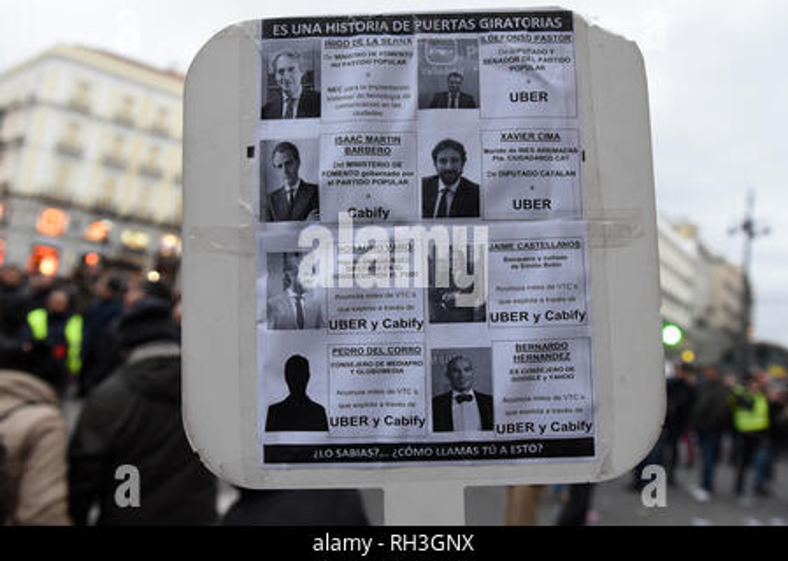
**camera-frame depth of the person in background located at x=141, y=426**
12.6 feet.

